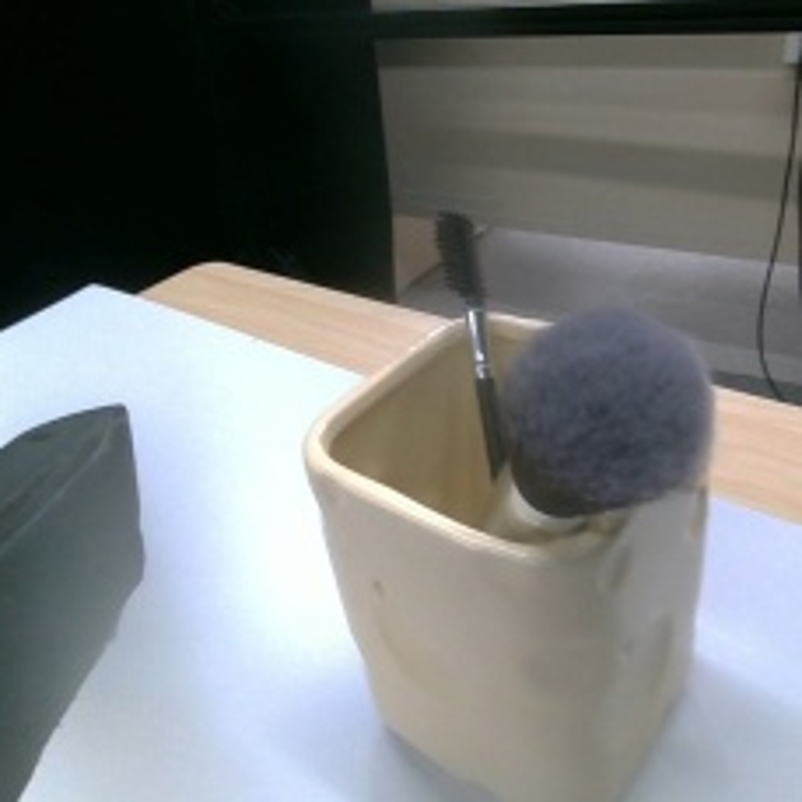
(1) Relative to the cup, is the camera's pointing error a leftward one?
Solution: yes
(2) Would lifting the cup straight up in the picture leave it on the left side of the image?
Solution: no
